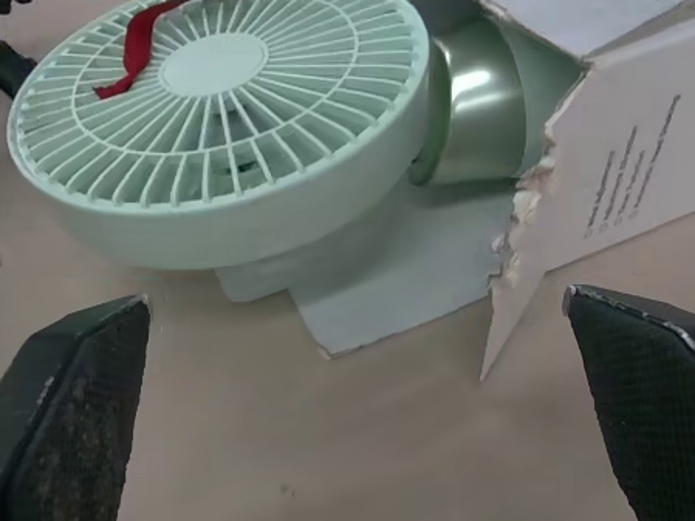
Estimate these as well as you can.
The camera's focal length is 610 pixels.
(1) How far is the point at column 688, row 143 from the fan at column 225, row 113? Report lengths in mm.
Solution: Close to 154 mm.
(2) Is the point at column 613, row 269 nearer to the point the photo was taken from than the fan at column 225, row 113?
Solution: No
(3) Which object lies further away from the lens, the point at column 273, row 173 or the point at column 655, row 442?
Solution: The point at column 273, row 173 sits farther back.
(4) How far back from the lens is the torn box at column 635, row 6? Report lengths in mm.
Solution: About 181 mm.
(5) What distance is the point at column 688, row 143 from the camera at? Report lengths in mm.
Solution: 210 mm or so.
